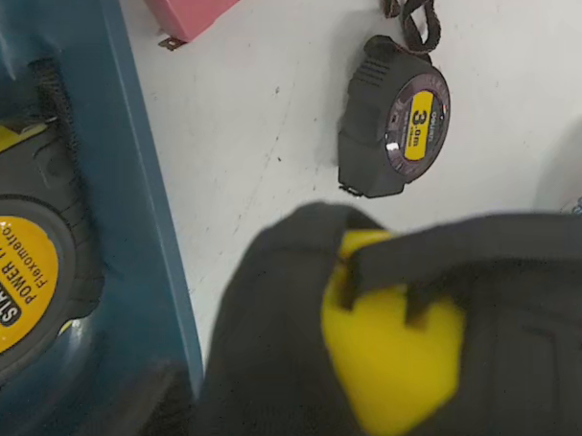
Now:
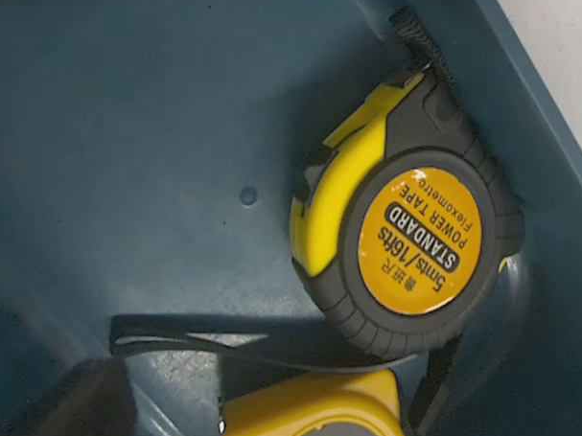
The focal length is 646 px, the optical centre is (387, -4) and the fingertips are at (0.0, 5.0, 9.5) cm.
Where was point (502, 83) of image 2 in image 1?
[120, 153]
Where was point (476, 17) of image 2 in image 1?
[112, 86]
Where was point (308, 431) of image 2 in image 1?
out of view
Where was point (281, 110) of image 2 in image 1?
out of view
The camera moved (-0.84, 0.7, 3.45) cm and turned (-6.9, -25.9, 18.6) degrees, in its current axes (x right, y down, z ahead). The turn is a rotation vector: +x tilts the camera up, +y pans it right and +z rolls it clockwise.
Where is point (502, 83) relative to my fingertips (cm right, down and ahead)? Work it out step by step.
In image 1: (120, 153)
Lens distortion: small, but non-square pixels can throw off triangulation
Depth by eye ≈ 18.6 cm
Right of the camera ≈ 3.3 cm
Down from the camera ≈ 2.3 cm
Offset = (right, down, depth) - fingertips = (3.3, 2.3, 18.6) - (0.0, 5.0, 9.5) = (3.3, -2.7, 9.1) cm
If I closed now, would that point be between the fingertips? no
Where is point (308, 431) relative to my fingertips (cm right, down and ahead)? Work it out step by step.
In image 1: out of view, so can't triangulate
Depth by eye ≈ 19.9 cm
Right of the camera ≈ -2.5 cm
Down from the camera ≈ 12.6 cm
Offset = (right, down, depth) - fingertips = (-2.5, 12.6, 19.9) - (0.0, 5.0, 9.5) = (-2.5, 7.6, 10.4) cm
If I closed now, would that point be between the fingertips? no
